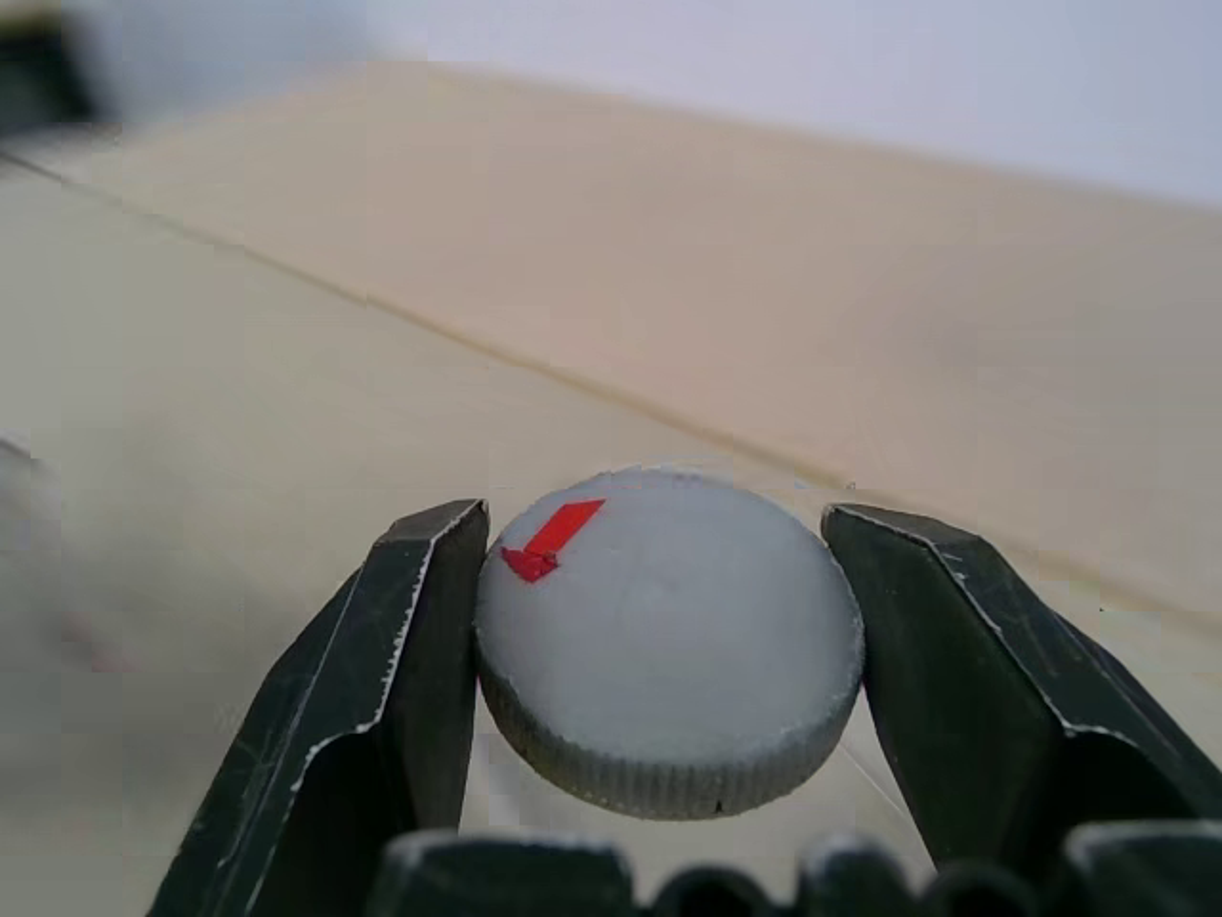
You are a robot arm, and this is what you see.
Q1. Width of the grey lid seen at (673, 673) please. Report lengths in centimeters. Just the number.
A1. 4.3

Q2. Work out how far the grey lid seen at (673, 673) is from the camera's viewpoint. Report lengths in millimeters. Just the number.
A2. 78

